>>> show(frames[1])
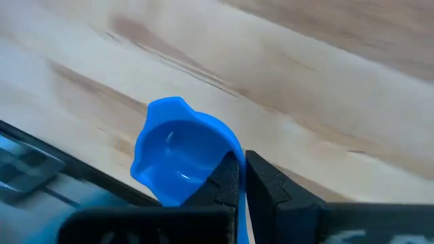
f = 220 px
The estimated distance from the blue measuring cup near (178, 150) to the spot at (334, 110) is 101 mm.
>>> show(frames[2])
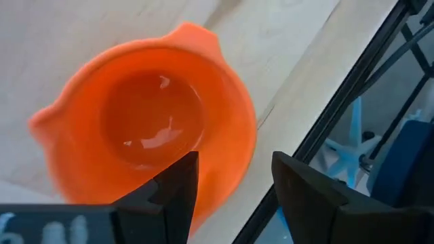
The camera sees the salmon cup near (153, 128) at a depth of 137 mm.
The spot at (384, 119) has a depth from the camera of 1578 mm.
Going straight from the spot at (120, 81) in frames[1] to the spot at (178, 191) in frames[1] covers 110 mm.
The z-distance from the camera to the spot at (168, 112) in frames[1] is 98 mm.
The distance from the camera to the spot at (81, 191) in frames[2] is 94 mm.
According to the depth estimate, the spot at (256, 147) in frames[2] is 176 mm from the camera.
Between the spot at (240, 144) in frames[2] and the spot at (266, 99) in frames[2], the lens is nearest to the spot at (240, 144) in frames[2].
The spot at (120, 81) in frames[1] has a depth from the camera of 176 mm.
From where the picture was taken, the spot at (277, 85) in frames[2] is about 169 mm away.
